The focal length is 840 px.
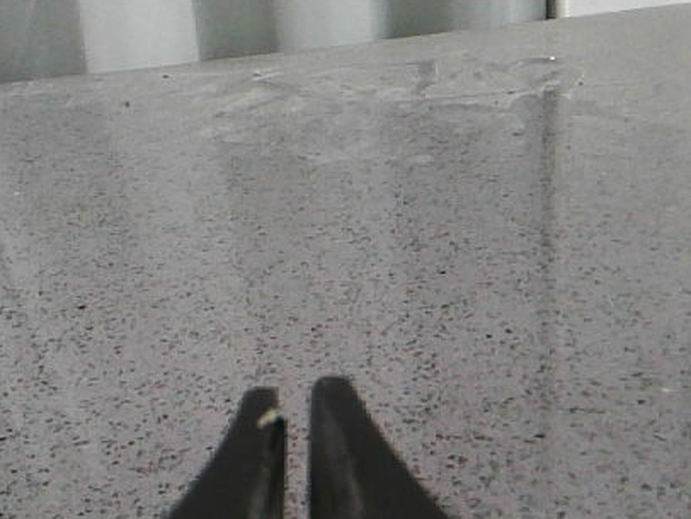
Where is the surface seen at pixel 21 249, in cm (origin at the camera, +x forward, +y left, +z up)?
(39.8, 15.7, 0.5)

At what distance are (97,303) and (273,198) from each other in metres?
0.118

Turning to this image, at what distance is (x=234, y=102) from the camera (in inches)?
23.17

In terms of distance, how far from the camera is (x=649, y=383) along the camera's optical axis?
0.269 meters

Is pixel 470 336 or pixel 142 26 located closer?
pixel 470 336

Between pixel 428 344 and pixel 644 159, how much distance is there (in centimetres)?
19.6

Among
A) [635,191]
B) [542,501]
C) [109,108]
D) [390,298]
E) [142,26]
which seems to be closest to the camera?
[542,501]

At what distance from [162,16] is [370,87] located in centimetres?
21.3

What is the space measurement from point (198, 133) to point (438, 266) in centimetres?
24.3

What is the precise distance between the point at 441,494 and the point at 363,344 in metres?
0.078

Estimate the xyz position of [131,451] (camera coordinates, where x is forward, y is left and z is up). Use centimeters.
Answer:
(25.8, 6.6, -5.9)

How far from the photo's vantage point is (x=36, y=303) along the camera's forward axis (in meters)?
0.348

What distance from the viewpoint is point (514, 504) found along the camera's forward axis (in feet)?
0.748

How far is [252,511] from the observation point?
8.1 centimetres

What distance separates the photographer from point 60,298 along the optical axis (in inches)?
13.74

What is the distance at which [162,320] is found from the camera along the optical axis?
1.072 ft

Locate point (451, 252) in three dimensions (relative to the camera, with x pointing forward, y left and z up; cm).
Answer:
(35.8, -4.5, 0.3)

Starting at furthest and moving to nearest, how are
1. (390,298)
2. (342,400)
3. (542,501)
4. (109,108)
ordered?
(109,108) > (390,298) > (542,501) > (342,400)

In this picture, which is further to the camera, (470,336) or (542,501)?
(470,336)

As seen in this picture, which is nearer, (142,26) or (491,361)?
(491,361)

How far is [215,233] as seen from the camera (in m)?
0.396

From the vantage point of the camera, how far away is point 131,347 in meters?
0.311

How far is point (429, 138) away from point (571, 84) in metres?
0.125
